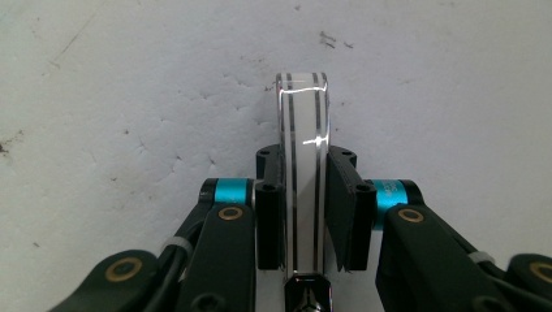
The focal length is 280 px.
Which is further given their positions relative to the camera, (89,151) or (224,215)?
(89,151)

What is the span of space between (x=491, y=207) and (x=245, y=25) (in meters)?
0.129

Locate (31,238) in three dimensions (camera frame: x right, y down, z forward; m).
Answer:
(-0.095, 0.033, 0.109)

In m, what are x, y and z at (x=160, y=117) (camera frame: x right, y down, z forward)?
(-0.048, -0.016, 0.119)

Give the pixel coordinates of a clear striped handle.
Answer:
(302, 150)

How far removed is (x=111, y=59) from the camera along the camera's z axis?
124mm

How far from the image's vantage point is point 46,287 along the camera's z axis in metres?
0.105

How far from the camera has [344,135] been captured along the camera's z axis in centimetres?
11.7

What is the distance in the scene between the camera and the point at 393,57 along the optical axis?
12.4 cm

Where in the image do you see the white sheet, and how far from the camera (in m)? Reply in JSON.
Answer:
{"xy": [129, 98], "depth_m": 0.120}

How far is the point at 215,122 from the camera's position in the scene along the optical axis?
0.118 metres

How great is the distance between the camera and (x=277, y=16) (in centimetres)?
12.8

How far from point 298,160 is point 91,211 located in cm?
8.7

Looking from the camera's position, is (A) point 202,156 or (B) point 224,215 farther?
(A) point 202,156

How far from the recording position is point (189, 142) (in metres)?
0.117

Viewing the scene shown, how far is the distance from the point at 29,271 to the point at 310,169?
11.4cm

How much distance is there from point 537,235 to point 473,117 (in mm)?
52

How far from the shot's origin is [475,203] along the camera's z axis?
11.2cm
